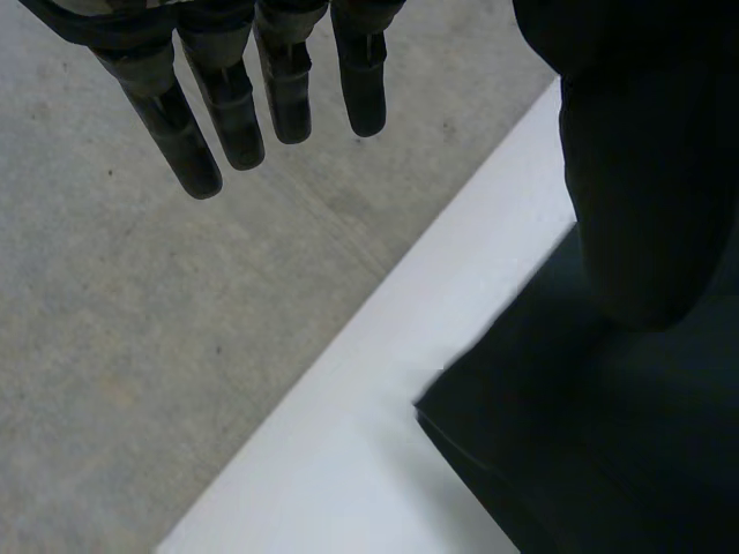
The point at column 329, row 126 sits 0.575 m from the camera.
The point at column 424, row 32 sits 0.616 m from the camera.
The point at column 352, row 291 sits 0.592 m from the camera.
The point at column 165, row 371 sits 0.516 m from the camera.
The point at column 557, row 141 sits 0.564 m from the camera.
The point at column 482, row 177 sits 0.620 m from the camera.
